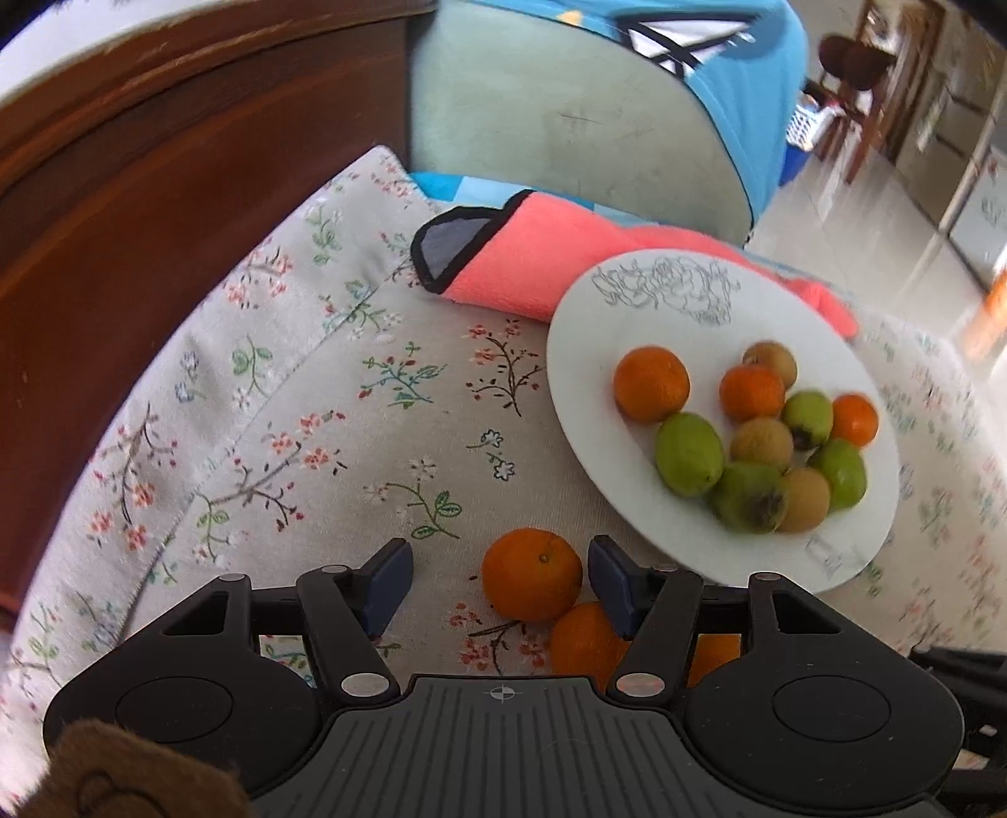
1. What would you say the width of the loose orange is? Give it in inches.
1.3 inches.
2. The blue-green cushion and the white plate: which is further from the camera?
The blue-green cushion.
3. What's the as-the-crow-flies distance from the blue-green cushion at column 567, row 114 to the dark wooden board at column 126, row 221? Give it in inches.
12.6 inches.
